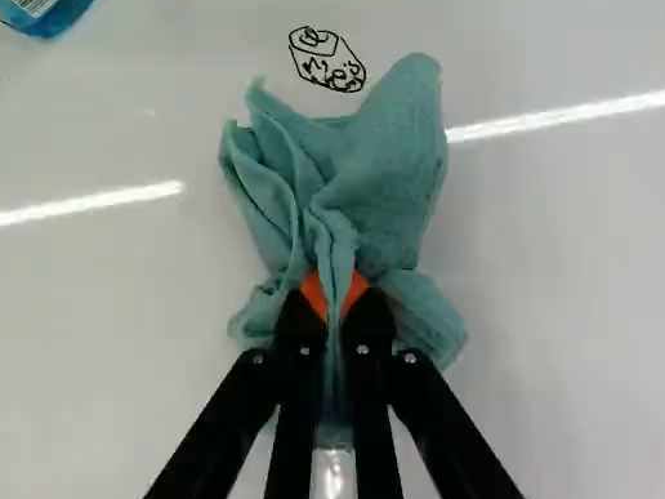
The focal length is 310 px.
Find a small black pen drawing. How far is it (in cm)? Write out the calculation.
Position in the image: (327, 61)
Edge pixels: (289, 45), (366, 73)
Span in pixels = sqrt((366 - 289)**2 + (73 - 45)**2) = 82 px
True span ~ 6.9 cm
Distance = focal length * true span / span in pixels = 310 * 6.9 / 82 = 26.1 cm
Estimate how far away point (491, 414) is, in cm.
19.8
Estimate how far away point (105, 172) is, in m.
0.245
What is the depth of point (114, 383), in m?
0.218
